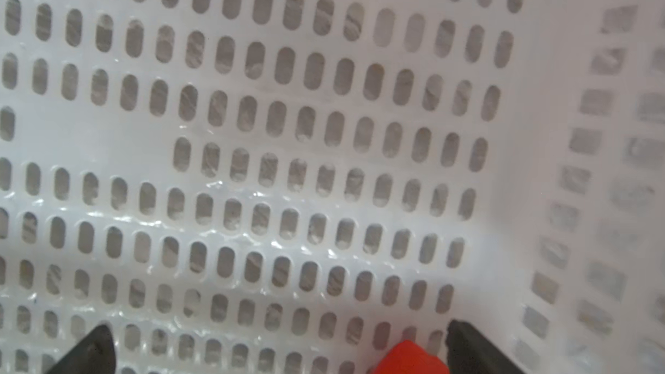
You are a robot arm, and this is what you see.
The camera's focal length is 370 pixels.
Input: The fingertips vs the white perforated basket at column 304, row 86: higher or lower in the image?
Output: Lower
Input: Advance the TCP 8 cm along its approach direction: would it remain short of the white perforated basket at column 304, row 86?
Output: No
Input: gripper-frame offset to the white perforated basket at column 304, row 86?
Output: 0.5 cm right, then 4.6 cm up, then 5.7 cm forward
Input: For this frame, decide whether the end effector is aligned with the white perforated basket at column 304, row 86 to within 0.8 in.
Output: No
